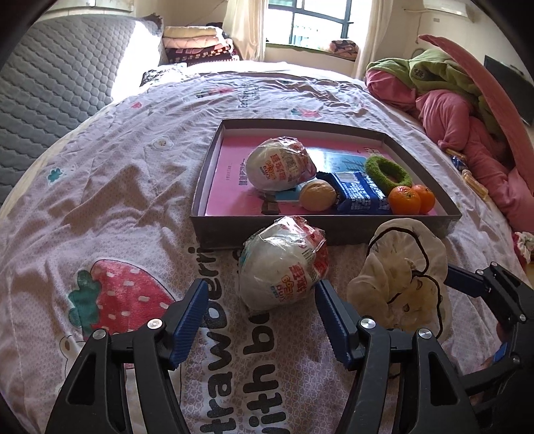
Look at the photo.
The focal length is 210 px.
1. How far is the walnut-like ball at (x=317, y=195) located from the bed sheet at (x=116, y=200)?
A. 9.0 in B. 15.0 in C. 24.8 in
A.
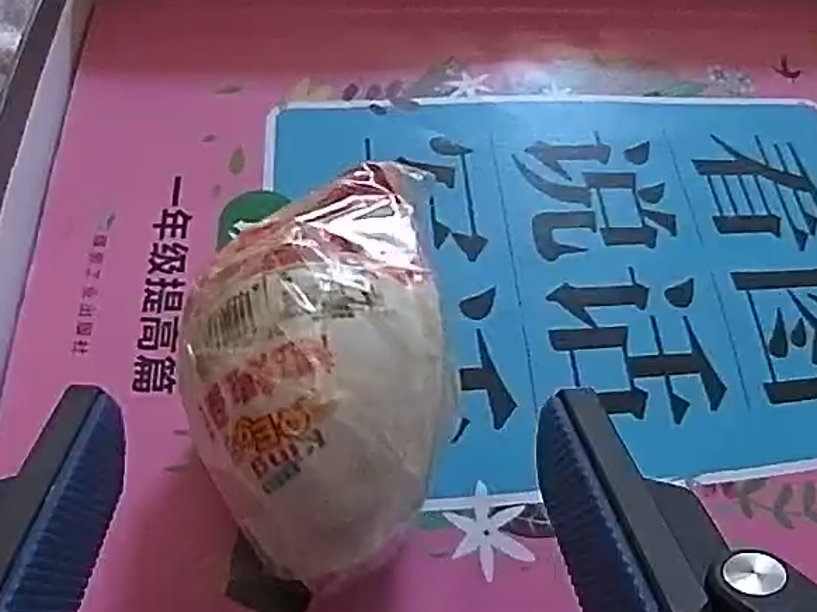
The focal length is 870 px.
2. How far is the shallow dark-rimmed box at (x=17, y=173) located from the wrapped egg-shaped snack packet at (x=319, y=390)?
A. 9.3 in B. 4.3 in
B.
